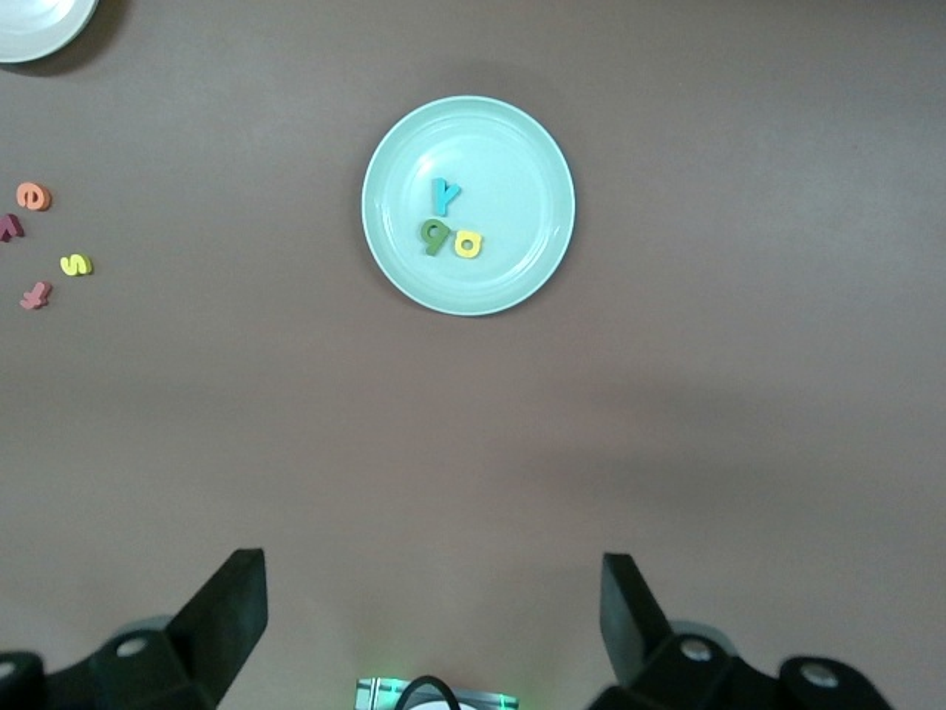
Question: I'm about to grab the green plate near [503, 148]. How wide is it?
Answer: About 20.0 cm.

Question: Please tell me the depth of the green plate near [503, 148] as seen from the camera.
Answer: About 53.7 cm.

